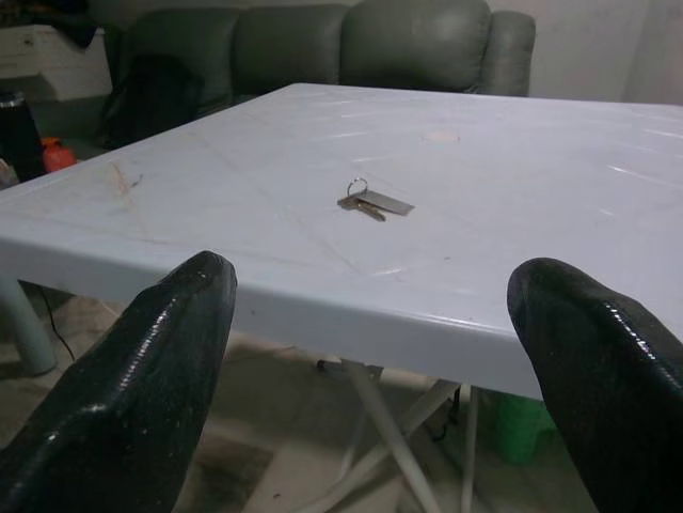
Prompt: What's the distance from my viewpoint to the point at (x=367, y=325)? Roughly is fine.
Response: 10in

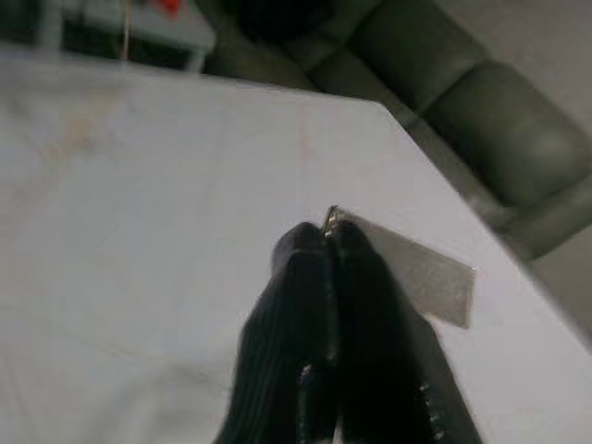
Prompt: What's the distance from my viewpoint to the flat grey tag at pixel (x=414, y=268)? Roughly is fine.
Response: 5in

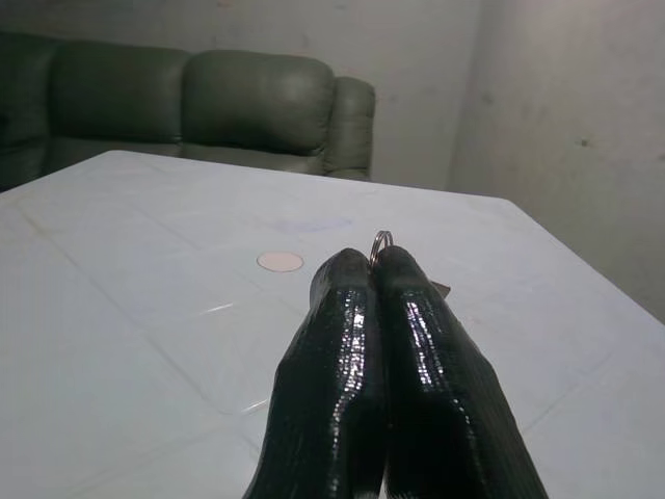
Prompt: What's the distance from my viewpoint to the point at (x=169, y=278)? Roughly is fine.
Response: 16in

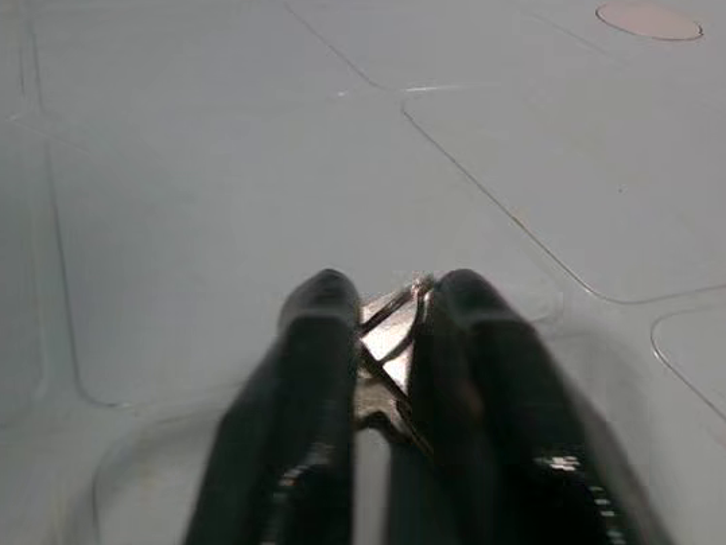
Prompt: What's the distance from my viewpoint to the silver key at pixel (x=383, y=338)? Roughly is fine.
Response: 4in

